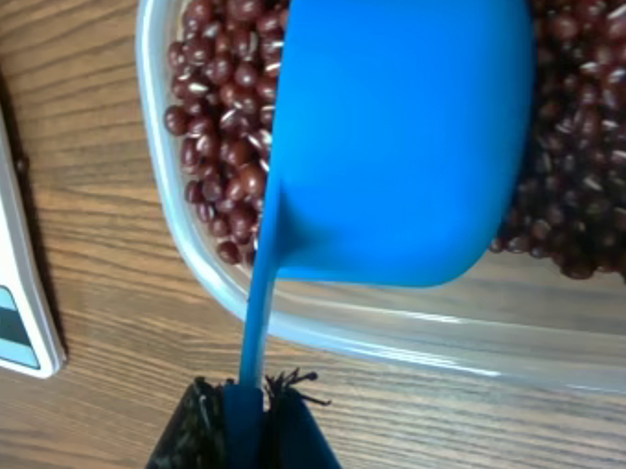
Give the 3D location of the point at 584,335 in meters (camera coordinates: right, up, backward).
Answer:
(0.087, -0.032, -0.203)

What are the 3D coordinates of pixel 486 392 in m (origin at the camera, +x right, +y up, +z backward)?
(0.062, -0.057, -0.227)

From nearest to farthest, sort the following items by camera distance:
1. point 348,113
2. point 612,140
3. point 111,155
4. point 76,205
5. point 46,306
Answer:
point 348,113, point 612,140, point 111,155, point 76,205, point 46,306

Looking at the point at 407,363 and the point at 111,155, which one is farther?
the point at 111,155

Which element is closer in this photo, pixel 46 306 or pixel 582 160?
pixel 582 160

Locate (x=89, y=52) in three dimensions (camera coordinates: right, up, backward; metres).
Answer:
(-0.099, 0.080, -0.250)

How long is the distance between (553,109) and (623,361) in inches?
2.32

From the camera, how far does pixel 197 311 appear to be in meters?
0.275

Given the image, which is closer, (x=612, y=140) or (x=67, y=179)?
(x=612, y=140)

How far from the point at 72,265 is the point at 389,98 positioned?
0.245 m

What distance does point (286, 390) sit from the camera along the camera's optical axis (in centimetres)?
8.8

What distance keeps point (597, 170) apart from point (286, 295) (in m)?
0.084

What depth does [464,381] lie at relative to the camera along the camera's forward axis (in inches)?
9.00

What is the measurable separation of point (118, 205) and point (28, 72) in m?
0.078

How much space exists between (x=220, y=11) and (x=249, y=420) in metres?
0.103

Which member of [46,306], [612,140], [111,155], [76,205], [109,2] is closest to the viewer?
[612,140]

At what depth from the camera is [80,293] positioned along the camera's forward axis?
30.9cm

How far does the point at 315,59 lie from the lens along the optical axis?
105mm

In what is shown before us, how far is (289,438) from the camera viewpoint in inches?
2.88

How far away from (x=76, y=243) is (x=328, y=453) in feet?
0.844

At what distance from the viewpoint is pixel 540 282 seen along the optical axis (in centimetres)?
20.3

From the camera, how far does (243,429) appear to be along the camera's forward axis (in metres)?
0.077

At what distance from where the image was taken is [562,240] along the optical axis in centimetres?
15.7
